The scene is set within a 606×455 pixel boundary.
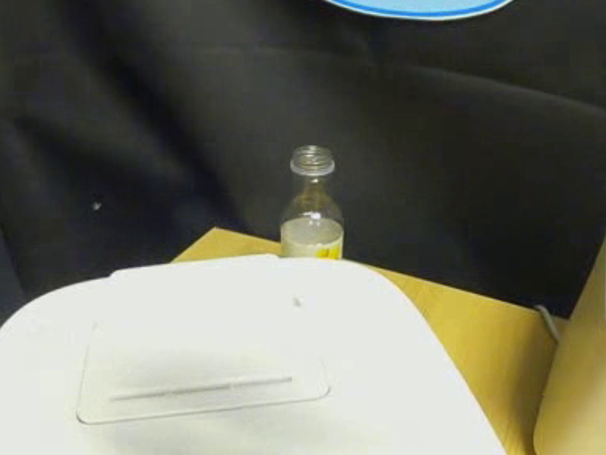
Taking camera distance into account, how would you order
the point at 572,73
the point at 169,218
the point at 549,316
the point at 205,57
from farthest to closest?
the point at 169,218 → the point at 205,57 → the point at 549,316 → the point at 572,73

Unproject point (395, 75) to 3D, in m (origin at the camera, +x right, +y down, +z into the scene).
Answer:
(0.108, -0.202, 0.555)

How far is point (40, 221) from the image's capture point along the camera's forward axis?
75.9 centimetres

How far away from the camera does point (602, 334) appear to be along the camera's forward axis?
0.31 m

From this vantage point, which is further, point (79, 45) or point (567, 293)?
point (79, 45)

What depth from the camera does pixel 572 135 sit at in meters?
0.50

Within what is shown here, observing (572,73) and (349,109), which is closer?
(572,73)

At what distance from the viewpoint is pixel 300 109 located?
1.996ft

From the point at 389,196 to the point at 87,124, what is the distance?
0.45 m

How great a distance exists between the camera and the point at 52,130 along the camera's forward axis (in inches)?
27.84

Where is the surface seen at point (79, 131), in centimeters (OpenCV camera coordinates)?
(-33.0, -17.7, 70.5)

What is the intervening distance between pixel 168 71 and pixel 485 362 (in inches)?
21.61

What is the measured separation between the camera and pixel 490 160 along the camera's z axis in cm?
55.4

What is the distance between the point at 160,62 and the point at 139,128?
119mm

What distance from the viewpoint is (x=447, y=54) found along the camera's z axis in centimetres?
52.4

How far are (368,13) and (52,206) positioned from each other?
582 mm

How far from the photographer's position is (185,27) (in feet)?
1.95

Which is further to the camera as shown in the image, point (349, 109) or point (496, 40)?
point (349, 109)

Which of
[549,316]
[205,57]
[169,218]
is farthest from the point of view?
[169,218]

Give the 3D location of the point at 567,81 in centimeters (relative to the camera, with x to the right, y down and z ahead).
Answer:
(29.0, -19.4, 48.2)

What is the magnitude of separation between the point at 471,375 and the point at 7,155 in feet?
2.46

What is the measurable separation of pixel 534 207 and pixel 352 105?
25.0 centimetres

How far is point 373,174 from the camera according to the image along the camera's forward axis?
61.3 centimetres
